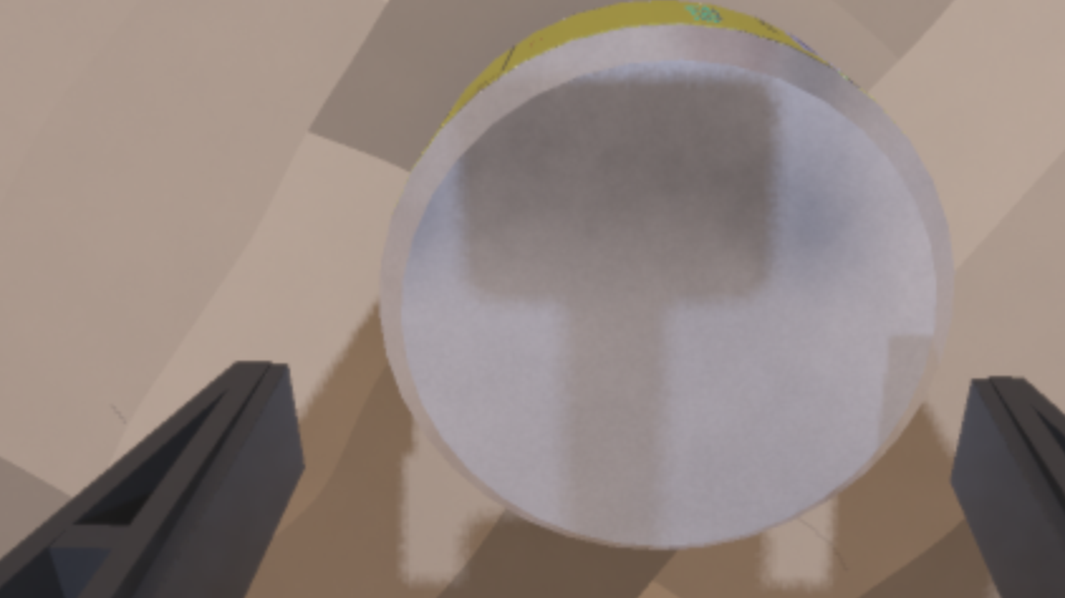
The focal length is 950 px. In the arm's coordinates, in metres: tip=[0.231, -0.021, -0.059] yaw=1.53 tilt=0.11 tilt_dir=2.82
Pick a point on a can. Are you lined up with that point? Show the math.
Can: at (664, 278)
Spot straight below the gripper: (622, 309)
Error right in the picture ≈ 0.006 m
Error up in the picture ≈ 0.005 m
Picture right, in the arm's axes = (cos(yaw), sin(yaw)) = (cos(1.53), sin(1.53)) = (0.041, 0.999)
Picture up, in the arm's axes = (-sin(yaw), cos(yaw)) = (-0.999, 0.041)
Move = error right · picture right + error up · picture up = 0.006 · (0.041, 0.999) + 0.005 · (-0.999, 0.041) = (-0.005, 0.006) m
New position = tip + move = (0.231, -0.021) + (-0.005, 0.006) = (0.226, -0.015) m
Distance to move = √((-0.005)² + 0.006²) = 0.008 m
Lined up (within 0.02 m)? 0.008 < 0.02, so yes
